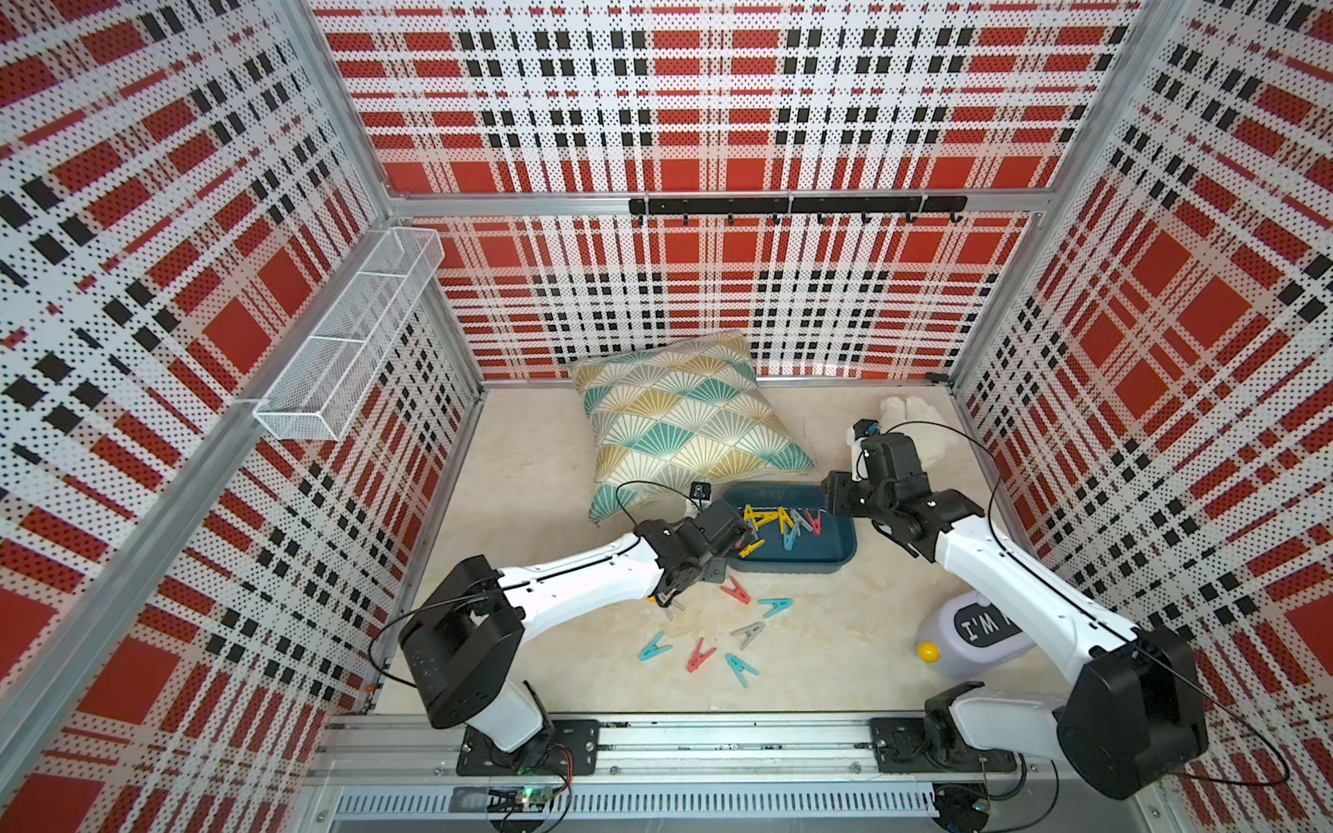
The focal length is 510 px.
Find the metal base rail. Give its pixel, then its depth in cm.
(657, 775), 73.6 cm
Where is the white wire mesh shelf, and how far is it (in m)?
(322, 389), 0.706 m
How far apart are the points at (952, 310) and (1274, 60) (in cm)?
57.2
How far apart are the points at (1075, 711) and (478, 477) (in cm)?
103.1
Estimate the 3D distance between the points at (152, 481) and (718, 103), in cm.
87.8
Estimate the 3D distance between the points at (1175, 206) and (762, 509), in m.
0.773
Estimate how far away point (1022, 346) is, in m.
1.043
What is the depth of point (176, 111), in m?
0.562
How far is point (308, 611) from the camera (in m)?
0.743
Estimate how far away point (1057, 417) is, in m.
0.944
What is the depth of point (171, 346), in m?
0.553
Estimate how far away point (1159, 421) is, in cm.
73.7
